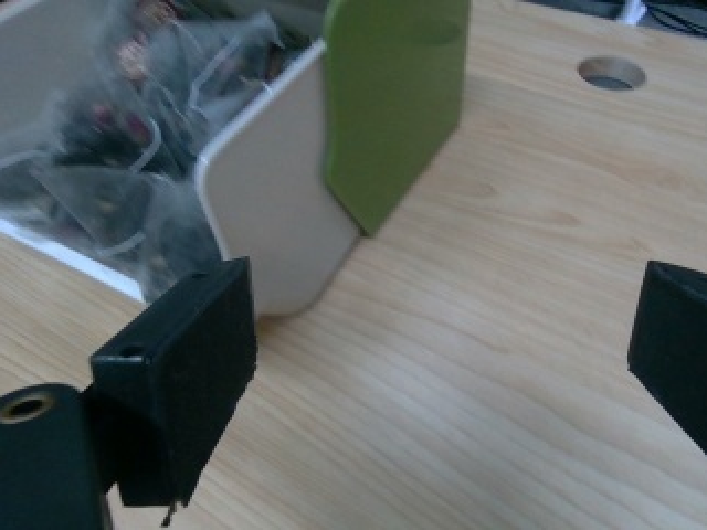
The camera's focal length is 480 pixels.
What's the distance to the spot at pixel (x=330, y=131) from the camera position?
18.8 centimetres
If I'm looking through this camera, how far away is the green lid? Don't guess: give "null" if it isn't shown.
22.2 centimetres
